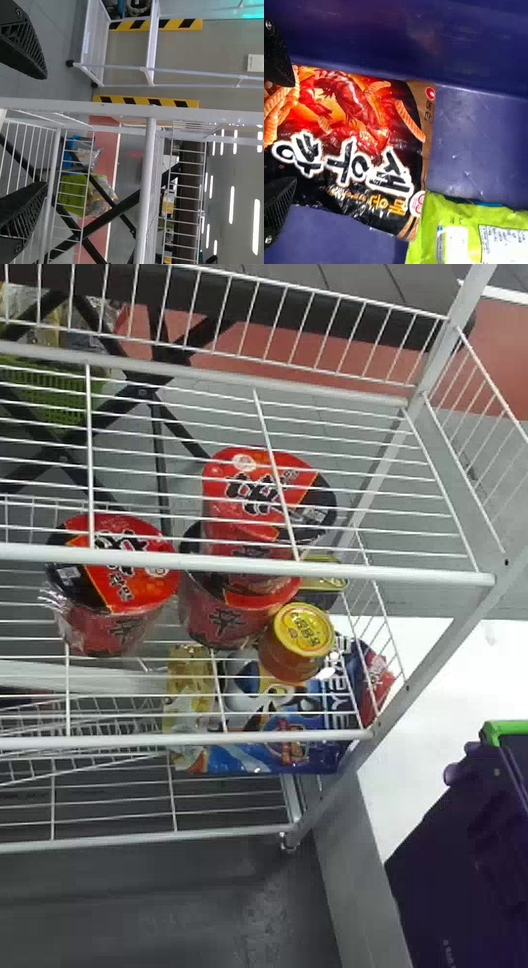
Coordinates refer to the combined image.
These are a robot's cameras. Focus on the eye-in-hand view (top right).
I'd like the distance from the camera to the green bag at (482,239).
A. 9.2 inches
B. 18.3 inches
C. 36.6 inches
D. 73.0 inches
A.
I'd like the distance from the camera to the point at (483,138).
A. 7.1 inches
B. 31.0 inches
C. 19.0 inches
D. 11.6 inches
D.
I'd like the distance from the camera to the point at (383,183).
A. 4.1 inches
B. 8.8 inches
B.
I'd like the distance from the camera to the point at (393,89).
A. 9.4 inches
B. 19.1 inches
A.
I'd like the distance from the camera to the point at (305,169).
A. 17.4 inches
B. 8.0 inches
B.
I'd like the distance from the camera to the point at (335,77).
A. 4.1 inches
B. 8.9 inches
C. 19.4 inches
B.
